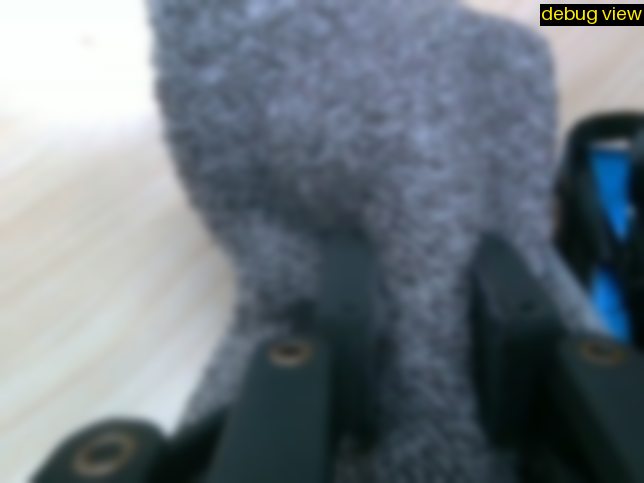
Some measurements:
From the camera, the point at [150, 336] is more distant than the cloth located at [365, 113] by 58 mm.
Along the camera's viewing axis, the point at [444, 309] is 80 mm out.
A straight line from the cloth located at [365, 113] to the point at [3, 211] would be 129 mm long.
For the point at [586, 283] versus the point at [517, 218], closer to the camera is the point at [517, 218].
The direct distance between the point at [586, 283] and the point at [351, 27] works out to 92 mm.
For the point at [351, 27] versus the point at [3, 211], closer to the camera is the point at [351, 27].
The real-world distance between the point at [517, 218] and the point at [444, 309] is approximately 27 mm.
